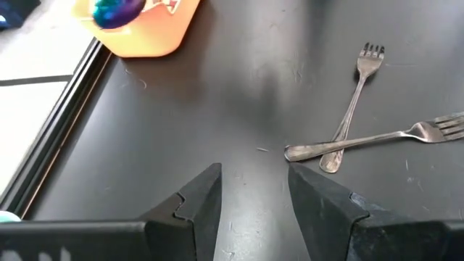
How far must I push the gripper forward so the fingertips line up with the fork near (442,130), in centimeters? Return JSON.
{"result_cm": 10.3}
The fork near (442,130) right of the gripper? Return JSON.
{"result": true}
